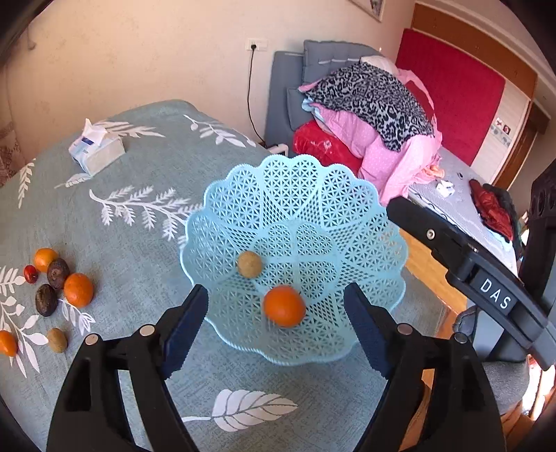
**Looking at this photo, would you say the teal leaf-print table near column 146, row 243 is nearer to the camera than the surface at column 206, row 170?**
Yes

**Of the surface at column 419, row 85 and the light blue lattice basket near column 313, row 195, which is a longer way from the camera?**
surface at column 419, row 85

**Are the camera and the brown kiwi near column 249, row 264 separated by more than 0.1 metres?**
Yes

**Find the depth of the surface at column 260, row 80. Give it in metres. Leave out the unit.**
1.322

